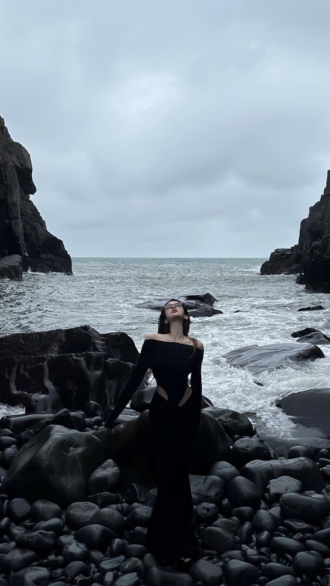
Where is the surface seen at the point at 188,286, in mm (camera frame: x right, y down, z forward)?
(1998, -601, 37812)

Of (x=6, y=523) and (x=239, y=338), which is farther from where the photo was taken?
(x=239, y=338)

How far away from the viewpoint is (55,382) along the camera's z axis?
7.24 meters

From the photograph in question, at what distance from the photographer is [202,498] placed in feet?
13.7

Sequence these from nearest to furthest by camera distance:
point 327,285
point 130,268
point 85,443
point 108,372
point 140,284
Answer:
point 85,443
point 108,372
point 327,285
point 140,284
point 130,268

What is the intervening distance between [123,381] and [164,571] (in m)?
4.23

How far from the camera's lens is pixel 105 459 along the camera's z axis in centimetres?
473

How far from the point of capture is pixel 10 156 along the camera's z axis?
156 ft

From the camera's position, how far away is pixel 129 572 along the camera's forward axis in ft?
10.6

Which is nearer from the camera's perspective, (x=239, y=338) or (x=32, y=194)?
(x=239, y=338)

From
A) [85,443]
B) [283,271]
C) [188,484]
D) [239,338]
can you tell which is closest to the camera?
[188,484]

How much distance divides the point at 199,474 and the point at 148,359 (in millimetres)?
1820

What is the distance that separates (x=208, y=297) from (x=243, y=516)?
18740mm

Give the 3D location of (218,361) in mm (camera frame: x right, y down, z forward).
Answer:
(1261, 1622, 10367)

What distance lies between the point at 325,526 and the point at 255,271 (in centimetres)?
6740

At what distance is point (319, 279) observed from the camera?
3212cm

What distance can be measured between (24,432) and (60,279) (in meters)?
37.8

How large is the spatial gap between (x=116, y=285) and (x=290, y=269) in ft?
91.8

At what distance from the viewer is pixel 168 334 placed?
365 centimetres

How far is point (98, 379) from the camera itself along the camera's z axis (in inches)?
281

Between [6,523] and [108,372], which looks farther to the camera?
[108,372]

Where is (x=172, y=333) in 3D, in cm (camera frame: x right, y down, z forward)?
(6, 33, 362)

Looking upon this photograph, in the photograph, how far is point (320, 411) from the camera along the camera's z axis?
654 cm
